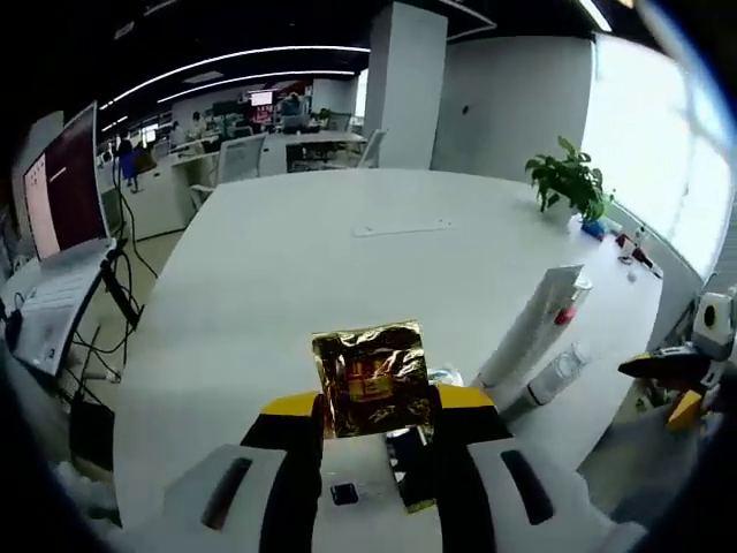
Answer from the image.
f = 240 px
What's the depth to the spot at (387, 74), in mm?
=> 2039 mm.
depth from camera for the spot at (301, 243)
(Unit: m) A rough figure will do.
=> The depth is 0.49 m.
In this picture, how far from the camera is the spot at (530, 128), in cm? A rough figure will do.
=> 189 cm, roughly.
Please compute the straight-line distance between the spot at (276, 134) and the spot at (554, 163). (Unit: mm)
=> Around 3155 mm, point to point.
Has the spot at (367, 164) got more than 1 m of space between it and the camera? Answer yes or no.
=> Yes
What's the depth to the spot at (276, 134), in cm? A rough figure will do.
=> Approximately 266 cm.
